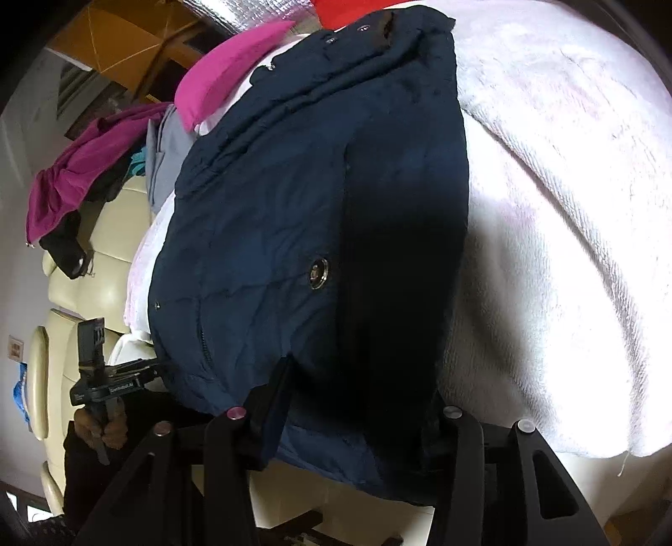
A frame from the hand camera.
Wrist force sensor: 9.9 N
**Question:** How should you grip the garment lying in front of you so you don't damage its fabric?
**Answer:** Gently, by a folded edge

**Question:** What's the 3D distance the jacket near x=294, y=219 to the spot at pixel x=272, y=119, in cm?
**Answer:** 14.6 centimetres

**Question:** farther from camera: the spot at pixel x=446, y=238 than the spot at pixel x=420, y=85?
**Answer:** no

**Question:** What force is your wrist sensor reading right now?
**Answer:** My wrist force sensor is reading 9.9 N.

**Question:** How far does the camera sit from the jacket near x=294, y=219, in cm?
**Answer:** 14.6 centimetres

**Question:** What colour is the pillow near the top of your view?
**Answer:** The pillow is bright pink.

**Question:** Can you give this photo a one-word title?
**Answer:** Laundry

